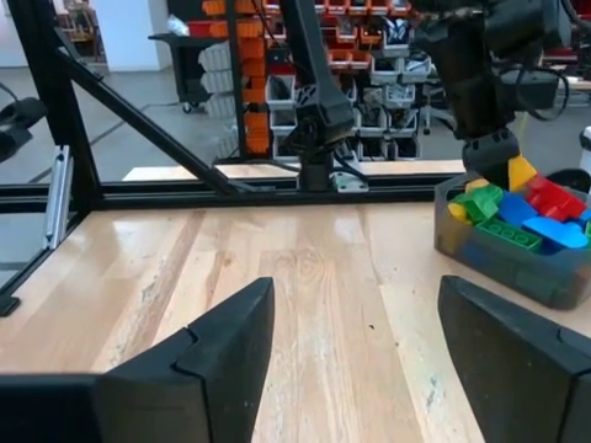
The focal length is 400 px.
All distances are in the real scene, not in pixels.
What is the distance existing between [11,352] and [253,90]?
2320 millimetres

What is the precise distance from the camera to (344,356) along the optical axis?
364 millimetres

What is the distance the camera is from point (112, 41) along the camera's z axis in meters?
4.950

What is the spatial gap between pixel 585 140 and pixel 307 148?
176.2 cm

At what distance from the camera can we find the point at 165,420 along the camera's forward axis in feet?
0.158

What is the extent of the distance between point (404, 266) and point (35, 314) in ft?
1.362

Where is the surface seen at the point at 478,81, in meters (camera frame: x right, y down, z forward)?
(0.198, -0.151, 0.420)

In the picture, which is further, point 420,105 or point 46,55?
point 420,105

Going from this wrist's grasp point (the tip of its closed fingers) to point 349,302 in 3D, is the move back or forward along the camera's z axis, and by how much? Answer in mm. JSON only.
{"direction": "forward", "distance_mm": 323}

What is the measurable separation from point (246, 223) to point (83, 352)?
0.275 meters

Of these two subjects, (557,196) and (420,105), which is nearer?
(557,196)

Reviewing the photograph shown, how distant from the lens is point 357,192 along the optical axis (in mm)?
632

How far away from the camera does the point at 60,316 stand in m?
0.429

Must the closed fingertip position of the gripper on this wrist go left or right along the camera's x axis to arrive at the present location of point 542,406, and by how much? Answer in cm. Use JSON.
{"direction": "right", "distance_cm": 2.3}

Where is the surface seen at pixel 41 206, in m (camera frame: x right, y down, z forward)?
(-0.396, -0.024, 0.640)

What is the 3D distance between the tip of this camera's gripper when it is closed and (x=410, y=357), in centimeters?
28.6

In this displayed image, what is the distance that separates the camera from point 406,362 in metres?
0.355

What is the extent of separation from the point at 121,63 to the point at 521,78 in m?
5.595

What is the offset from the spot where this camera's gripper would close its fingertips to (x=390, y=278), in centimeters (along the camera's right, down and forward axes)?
(9.6, 4.8, 35.5)

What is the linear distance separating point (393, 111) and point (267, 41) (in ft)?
2.754

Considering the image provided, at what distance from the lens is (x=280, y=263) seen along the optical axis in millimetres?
500

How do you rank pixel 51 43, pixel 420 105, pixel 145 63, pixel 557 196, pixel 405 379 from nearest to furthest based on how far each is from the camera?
pixel 405 379 < pixel 557 196 < pixel 51 43 < pixel 420 105 < pixel 145 63

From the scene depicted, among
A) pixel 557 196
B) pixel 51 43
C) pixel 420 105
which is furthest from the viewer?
pixel 420 105

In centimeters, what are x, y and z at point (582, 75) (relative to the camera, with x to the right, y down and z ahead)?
(150.4, -76.4, 199.0)

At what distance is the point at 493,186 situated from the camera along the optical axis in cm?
48.0

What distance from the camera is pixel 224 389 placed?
67 mm

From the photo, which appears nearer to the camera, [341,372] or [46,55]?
[341,372]
